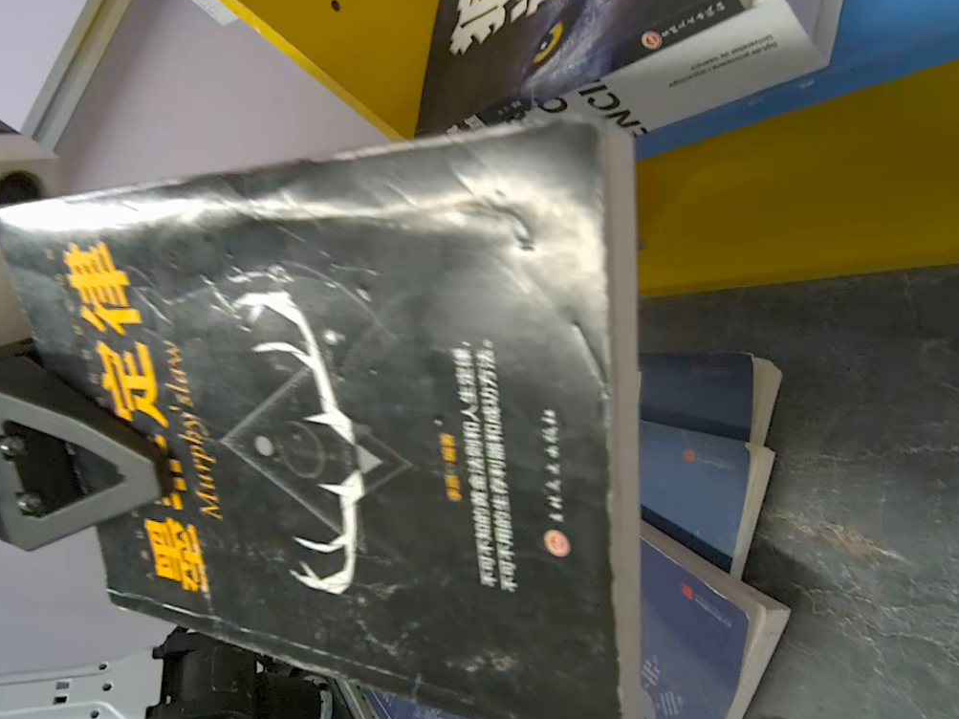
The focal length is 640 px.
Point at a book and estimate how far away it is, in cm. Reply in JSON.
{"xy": [359, 328], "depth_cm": 16.5}
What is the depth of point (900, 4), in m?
0.240
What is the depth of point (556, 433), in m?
0.148
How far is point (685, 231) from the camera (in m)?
0.458
